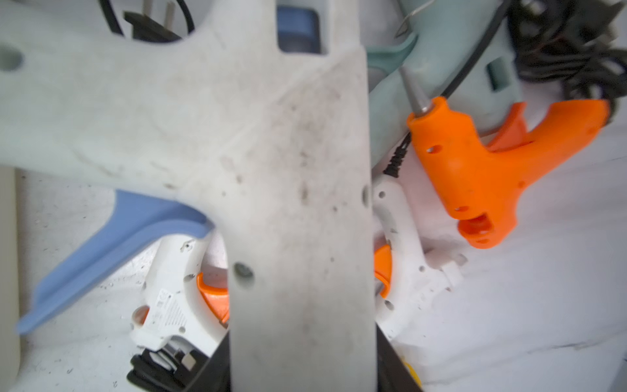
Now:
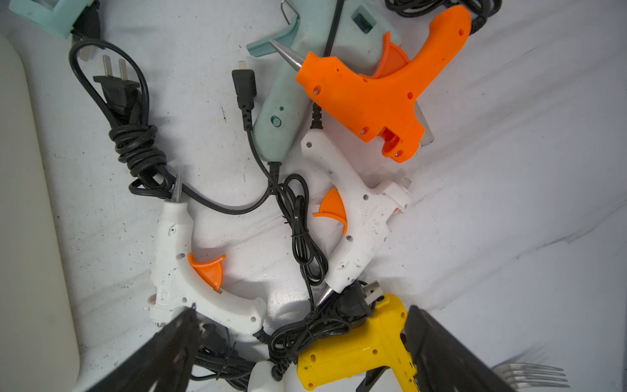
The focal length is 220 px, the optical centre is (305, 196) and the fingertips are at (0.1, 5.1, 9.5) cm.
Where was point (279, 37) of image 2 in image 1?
[388, 52]
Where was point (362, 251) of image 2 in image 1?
[399, 323]
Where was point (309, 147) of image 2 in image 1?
[380, 197]
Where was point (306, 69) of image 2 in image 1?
[434, 121]
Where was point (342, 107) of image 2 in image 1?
[454, 178]
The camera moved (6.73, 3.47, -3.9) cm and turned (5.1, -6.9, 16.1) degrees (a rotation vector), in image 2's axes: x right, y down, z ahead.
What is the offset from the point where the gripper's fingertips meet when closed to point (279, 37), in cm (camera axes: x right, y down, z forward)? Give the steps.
Same point in image 1: (388, 52)
Lens distortion: small
With the camera's turn undone = (388, 52) rotated by (-5.1, 6.9, -16.1) degrees = (373, 53)
Parallax in x = 373 - 279 = 94 px
Pixels from centre = 373 - 305 = 68 px
Depth = (focal length * move right - pixels from centre * move ahead) / parallax = (220 * 6.73 - 68 * (-3.9)) / 94 = (1480.6 - (-265.2)) / 94 = 1745.8 / 94 = 18.6 cm
Right of the camera ~ -2.2 cm
Down from the camera ~ -12.6 cm
From the fingertips = (right, down, depth) - fingertips = (-2.2, -12.6, 18.6) - (0.1, 5.1, 9.5) = (-2.3, -17.7, 9.1) cm
Between the fingers? no
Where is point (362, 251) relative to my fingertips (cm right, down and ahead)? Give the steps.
Same point in image 1: (399, 323)
Lens distortion: small
With the camera's turn undone = (399, 323) rotated by (-5.1, 6.9, -16.1) degrees = (478, 321)
Parallax in x = 478 - 362 = 116 px
Pixels from centre = 478 - 305 = 173 px
Depth = (focal length * move right - pixels from centre * move ahead) / parallax = (220 * 6.73 - 173 * (-3.9)) / 116 = (1480.6 - (-674.7)) / 116 = 2155.3 / 116 = 18.6 cm
Right of the camera ~ 4.9 cm
Down from the camera ~ 4.4 cm
From the fingertips = (right, down, depth) - fingertips = (4.9, 4.4, 18.6) - (0.1, 5.1, 9.5) = (4.8, -0.7, 9.1) cm
Between the fingers? no
